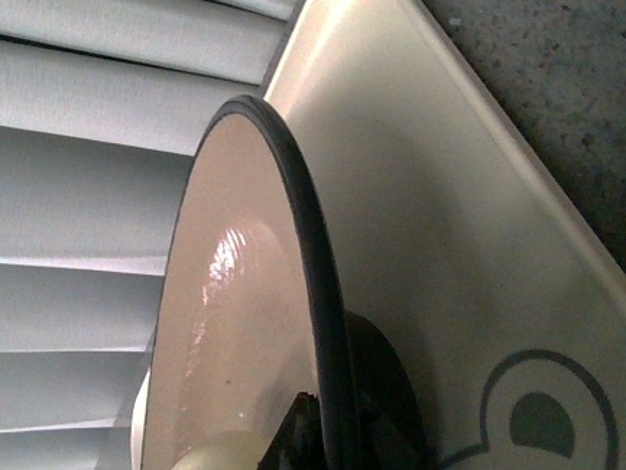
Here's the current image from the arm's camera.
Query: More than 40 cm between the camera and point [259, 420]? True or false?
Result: false
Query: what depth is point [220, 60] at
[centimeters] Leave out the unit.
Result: 27.3
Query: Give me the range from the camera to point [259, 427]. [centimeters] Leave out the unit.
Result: 18.3
